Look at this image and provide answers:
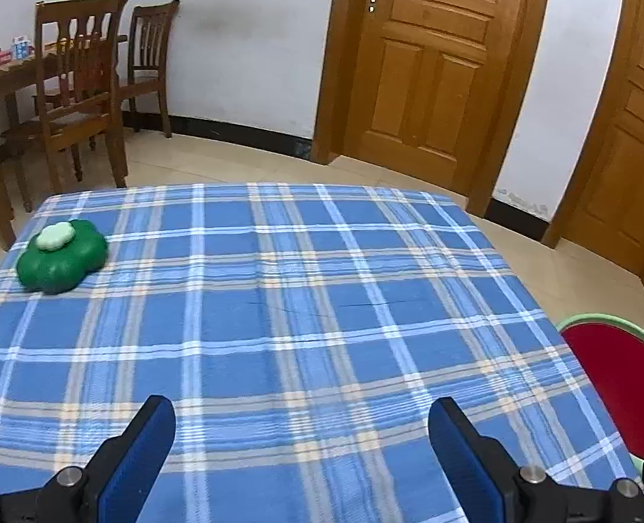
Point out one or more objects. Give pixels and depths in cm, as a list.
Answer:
- blue plaid tablecloth (262, 336): 25.9 cm

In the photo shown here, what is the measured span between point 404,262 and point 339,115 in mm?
1738

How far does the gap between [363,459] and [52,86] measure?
166.0 centimetres

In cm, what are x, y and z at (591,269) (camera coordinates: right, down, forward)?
(147.7, -0.2, 160.9)

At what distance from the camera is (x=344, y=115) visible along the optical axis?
77.14 inches

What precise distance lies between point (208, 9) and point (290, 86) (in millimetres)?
701

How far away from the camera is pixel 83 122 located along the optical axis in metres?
1.14

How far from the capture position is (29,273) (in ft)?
0.81

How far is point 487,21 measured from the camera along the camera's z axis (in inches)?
55.49

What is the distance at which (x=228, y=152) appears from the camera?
199.2 cm

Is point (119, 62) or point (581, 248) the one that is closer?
point (581, 248)

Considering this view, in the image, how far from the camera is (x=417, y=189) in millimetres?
1911

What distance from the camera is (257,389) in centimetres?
22.3

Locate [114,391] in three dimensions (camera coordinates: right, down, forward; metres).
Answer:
(-0.136, 0.083, 0.201)

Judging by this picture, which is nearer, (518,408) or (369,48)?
(518,408)

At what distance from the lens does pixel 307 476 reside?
179 millimetres

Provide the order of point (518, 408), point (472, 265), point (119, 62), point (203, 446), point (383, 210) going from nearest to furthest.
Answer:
point (203, 446), point (518, 408), point (472, 265), point (383, 210), point (119, 62)

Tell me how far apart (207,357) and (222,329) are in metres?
0.03
